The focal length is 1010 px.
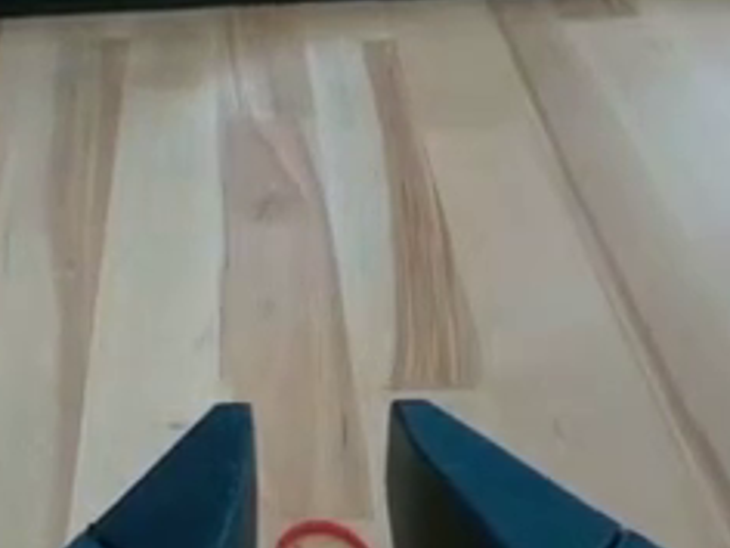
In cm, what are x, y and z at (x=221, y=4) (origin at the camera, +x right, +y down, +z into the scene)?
(-7.6, -14.0, 52.1)

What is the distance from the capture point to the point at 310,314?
347 millimetres

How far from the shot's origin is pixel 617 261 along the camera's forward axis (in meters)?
0.37

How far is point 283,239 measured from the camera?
0.38 metres

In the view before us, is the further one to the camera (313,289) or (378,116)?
(378,116)

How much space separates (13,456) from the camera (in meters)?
0.29

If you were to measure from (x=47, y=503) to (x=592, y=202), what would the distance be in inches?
9.20

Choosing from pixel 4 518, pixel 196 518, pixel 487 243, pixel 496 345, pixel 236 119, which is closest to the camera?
pixel 196 518

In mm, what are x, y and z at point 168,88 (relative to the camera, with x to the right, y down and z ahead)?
(-91, -85, 458)

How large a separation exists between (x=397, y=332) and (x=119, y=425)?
0.10 m

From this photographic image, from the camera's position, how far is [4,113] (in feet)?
1.45

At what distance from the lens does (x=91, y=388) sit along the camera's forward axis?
31.6cm

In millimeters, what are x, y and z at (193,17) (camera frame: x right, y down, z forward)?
(-89, -132, 513)

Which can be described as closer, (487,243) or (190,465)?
(190,465)

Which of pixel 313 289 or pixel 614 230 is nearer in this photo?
pixel 313 289

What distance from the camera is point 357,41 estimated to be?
1.623 feet

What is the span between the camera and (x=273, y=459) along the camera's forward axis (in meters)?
0.30

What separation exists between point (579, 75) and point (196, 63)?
6.98 inches

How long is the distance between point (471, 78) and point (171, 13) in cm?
16.1

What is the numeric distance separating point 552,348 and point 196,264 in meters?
0.13

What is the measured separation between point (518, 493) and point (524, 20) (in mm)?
461

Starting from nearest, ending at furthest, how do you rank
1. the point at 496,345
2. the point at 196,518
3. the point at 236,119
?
the point at 196,518 < the point at 496,345 < the point at 236,119

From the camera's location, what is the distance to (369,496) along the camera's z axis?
0.951 feet
